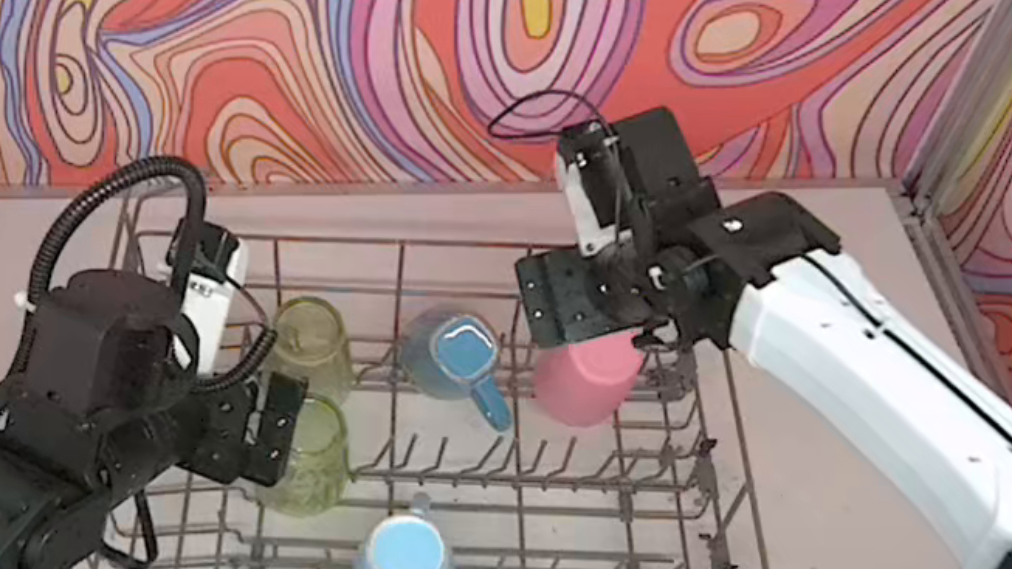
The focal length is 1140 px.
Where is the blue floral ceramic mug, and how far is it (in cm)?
(445, 354), 89.8 cm
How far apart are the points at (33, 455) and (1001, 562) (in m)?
0.434
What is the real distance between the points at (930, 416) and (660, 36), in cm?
71.5
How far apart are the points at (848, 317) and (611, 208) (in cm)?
16.7
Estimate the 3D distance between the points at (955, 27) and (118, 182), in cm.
97.6
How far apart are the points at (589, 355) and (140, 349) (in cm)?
47.2
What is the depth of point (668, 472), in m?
0.946
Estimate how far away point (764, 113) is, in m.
1.230
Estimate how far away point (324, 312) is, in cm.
96.4
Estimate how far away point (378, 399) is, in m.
1.022
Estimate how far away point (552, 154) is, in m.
1.251
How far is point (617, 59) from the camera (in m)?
1.172
